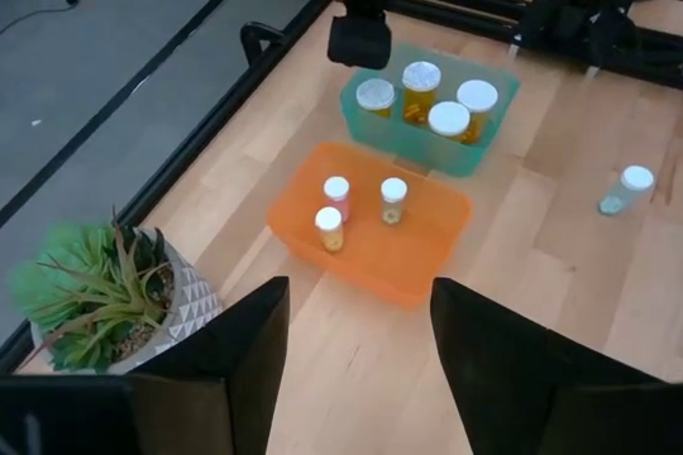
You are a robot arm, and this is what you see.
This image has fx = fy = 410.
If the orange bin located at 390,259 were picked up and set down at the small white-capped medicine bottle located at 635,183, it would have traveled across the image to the right.
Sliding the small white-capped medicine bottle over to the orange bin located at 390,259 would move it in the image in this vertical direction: down.
